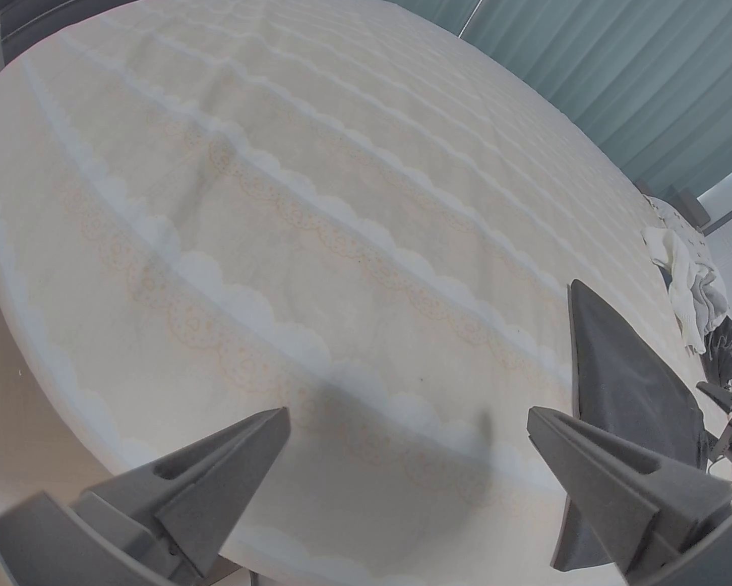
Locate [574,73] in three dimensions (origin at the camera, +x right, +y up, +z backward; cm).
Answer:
(100.0, 111.5, -79.0)

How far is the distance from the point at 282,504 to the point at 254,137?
0.196m

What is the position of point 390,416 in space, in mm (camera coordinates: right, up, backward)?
(9, -53, -105)

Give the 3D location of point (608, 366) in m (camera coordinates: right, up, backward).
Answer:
(0.184, -0.059, -0.145)

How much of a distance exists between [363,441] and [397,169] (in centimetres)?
17.5

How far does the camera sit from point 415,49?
38.5cm

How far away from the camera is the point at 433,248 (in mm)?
158

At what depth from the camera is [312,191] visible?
0.484 feet

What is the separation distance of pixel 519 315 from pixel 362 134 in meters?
0.180

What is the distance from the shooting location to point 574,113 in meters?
0.934

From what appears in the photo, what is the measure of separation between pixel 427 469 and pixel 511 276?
0.142 metres

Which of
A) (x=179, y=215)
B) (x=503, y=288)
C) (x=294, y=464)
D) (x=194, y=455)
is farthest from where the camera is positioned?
(x=503, y=288)

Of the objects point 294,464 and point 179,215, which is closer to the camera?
point 294,464

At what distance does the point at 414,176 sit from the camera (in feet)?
0.609

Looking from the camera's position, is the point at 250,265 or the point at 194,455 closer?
the point at 194,455

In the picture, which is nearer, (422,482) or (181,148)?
(422,482)

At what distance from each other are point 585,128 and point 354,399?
172.6 centimetres

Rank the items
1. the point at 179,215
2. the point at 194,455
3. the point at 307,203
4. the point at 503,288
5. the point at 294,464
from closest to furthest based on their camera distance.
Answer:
1. the point at 194,455
2. the point at 294,464
3. the point at 179,215
4. the point at 307,203
5. the point at 503,288

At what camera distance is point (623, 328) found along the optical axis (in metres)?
0.173

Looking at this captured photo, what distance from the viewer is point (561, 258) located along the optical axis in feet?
0.687

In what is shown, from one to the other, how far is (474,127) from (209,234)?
1.043ft

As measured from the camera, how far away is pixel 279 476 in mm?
83

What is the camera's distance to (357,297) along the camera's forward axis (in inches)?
4.98
